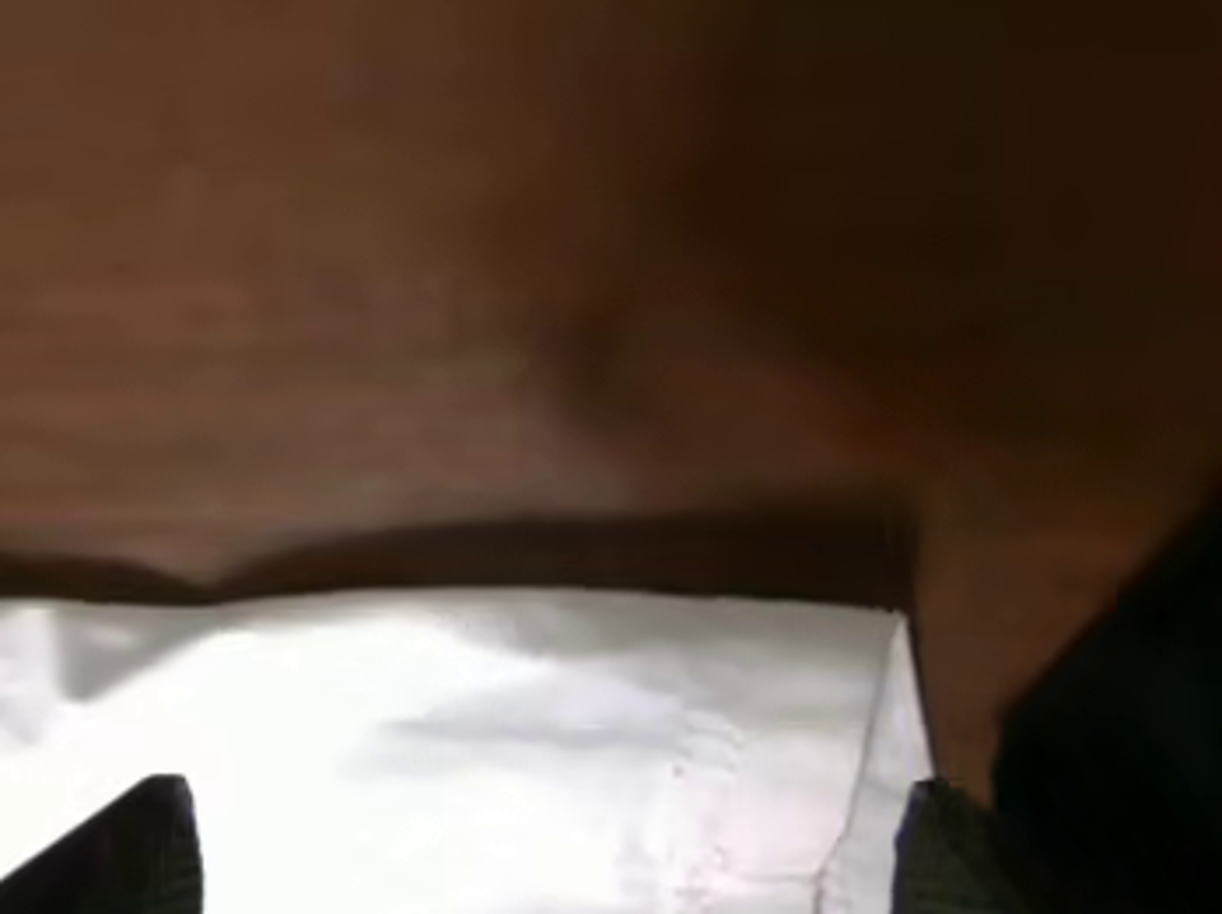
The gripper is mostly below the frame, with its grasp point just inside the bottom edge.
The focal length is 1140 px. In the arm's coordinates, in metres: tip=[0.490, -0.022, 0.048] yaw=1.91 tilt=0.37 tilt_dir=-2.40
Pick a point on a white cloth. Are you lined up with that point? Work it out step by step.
White cloth: pixel (551, 793)
Where the gripper would land: (604, 698)
Offset right in the picture ≈ -0.008 m
Offset up in the picture ≈ -0.015 m
Picture right, in the arm's axes = (cos(yaw), sin(yaw)) = (cos(1.91), sin(1.91)) = (-0.333, 0.943)
Picture up, in the arm's axes = (-sin(yaw), cos(yaw)) = (-0.943, -0.333)
Move = offset right · picture right + offset up · picture up = -0.008 · (-0.333, 0.943) + (-0.015) · (-0.943, -0.333) = (0.017, -0.003) m
New position = tip + move = (0.490, -0.022) + (0.017, -0.003) = (0.507, -0.025) m
Length of the move = √(0.017² + (-0.003)²) = 0.017 m
Lined up (within 0.02 m)? 0.017 < 0.02, so yes
